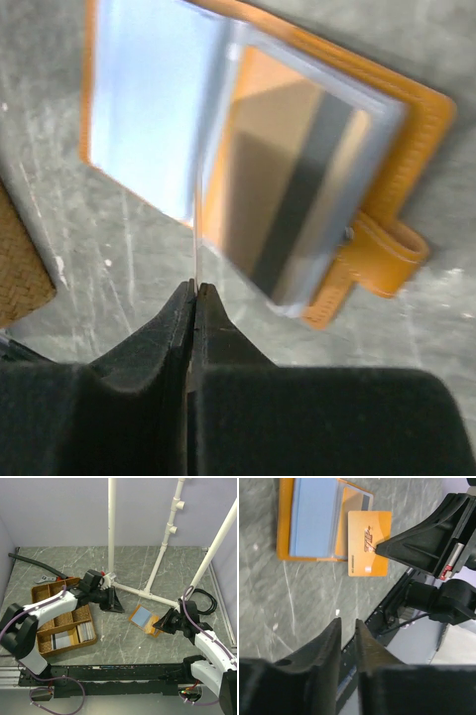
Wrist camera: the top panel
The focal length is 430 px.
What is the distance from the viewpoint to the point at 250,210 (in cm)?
16.9

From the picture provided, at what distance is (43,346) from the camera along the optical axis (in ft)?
1.537

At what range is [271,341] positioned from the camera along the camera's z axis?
0.212m

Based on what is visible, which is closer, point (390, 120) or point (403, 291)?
point (390, 120)

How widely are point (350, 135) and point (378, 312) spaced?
72 mm

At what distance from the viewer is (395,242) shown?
13.8 centimetres

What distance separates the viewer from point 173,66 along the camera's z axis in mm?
171

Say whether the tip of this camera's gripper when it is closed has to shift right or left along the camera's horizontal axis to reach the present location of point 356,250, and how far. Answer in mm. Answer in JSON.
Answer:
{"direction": "right", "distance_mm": 54}

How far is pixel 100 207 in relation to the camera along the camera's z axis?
0.271 m

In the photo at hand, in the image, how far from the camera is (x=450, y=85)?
123 mm

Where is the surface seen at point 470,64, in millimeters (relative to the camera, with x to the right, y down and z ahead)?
(62, -46, 118)

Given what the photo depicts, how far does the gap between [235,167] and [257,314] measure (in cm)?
7.9

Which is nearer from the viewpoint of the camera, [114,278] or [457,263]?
[457,263]

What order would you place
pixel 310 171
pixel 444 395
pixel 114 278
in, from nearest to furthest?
pixel 444 395
pixel 310 171
pixel 114 278

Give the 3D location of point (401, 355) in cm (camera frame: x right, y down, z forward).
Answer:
(6.2, 4.5, 16.7)

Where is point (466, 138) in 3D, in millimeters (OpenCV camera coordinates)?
(65, -28, 125)

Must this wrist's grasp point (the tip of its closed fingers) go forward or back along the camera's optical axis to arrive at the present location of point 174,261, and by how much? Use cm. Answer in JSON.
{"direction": "forward", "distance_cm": 9.2}

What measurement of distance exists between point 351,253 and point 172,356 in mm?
87

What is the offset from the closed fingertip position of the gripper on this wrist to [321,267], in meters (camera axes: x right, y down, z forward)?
(0.044, -0.007, 0.010)

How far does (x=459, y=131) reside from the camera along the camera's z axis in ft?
0.412

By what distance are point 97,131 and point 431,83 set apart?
154 millimetres

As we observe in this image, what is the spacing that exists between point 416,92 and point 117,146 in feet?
0.457

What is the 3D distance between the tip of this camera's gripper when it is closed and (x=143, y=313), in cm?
15.0

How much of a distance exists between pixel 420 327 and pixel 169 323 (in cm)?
10.0

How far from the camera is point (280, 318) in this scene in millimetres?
203

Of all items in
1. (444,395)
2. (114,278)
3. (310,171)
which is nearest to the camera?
(444,395)

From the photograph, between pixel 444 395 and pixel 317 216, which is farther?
pixel 317 216
